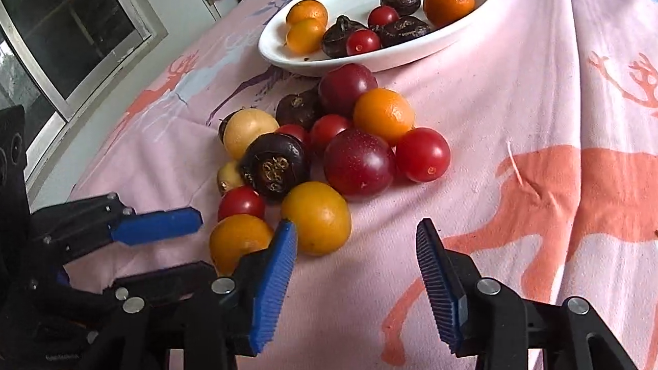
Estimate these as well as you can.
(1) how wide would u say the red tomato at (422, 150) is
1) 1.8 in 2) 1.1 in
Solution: 2)
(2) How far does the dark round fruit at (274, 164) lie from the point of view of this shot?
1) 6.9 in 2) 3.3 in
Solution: 1)
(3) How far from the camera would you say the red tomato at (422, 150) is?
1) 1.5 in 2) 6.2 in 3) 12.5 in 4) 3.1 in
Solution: 2)
